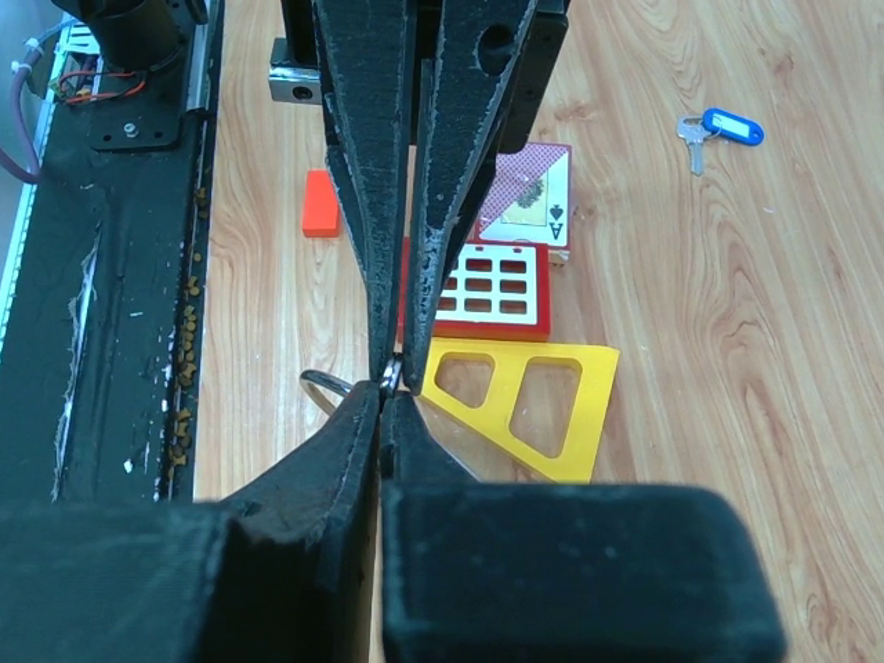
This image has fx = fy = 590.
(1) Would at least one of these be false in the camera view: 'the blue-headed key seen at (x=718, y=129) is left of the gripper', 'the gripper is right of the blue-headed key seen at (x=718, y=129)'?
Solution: Yes
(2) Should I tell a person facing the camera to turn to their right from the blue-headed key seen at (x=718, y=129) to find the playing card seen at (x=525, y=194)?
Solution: Yes
